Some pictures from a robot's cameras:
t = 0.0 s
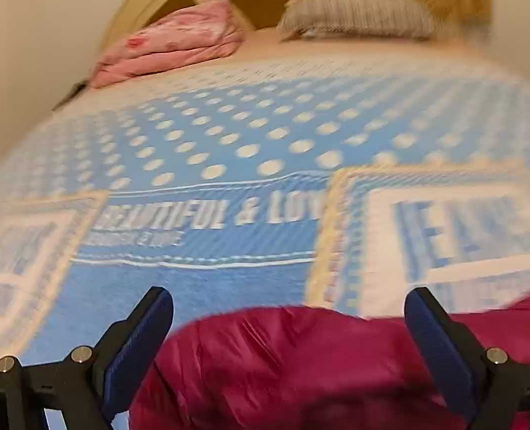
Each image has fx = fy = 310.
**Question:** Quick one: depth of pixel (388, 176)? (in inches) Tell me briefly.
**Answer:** 13.5 in from the camera.

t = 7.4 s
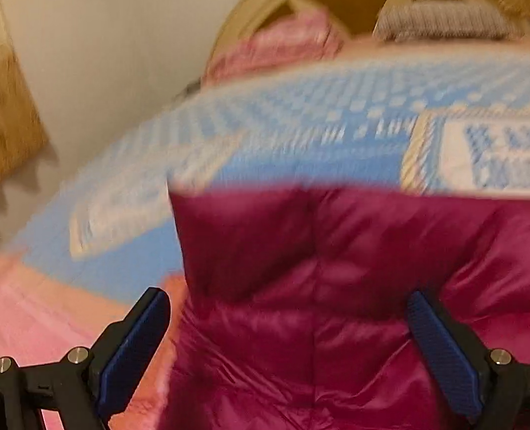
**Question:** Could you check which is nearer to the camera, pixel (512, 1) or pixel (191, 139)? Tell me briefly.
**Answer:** pixel (191, 139)

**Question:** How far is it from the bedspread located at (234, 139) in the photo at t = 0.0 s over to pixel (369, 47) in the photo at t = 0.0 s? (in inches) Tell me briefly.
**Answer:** Roughly 27.1 in in a straight line.

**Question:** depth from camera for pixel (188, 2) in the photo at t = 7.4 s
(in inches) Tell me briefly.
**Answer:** 60.9 in.

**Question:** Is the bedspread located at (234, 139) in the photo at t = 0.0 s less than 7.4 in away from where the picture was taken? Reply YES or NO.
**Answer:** NO.

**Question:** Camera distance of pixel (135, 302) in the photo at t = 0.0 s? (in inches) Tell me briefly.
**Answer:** It's roughly 10.3 in from the lens.

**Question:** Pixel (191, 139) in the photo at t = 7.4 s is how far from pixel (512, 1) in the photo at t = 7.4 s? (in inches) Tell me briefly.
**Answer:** Around 63.2 in.

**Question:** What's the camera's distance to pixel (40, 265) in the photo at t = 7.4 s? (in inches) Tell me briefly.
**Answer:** 15.7 in, roughly.

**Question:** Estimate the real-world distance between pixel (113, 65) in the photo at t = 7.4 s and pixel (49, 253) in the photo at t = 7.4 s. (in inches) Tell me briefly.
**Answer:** 68.3 in or so.

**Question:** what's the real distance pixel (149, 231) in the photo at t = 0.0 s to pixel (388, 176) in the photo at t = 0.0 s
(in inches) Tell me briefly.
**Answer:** Best guess: 11.3 in.

